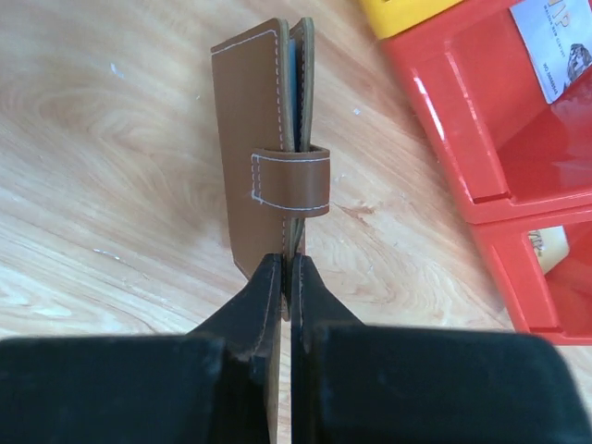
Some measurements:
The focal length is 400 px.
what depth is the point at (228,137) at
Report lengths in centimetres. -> 16.8 cm
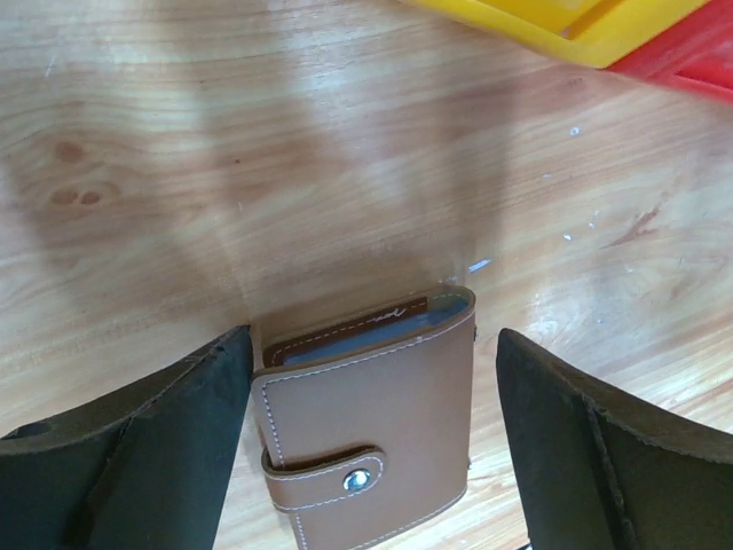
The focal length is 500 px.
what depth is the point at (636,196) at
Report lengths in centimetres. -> 18.6 cm
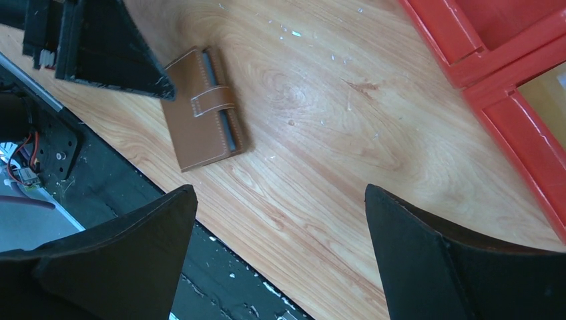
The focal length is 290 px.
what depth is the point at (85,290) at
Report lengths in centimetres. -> 6.6 cm
